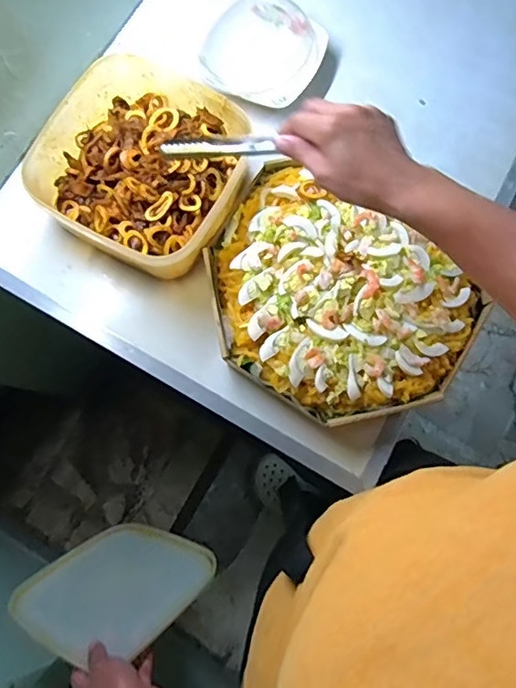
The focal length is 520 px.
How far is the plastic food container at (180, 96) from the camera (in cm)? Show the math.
Edges: (53, 112), (229, 215)
True size ≈ 23.9 cm
Size in the image = sqrt((229 - 53)^2 + (215 - 112)^2) = 204 px
Distance = focal length * true size / size in the image = 520 * 23.9 / 204 = 60.9 cm
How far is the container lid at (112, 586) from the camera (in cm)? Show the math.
Edges: (178, 535), (56, 657)
True size ≈ 22.1 cm
Size in the image = sqrt((178 - 56)^2 + (657 - 535)^2) = 173 px
Distance = focal length * true size / size in the image = 520 * 22.1 / 173 = 66.4 cm
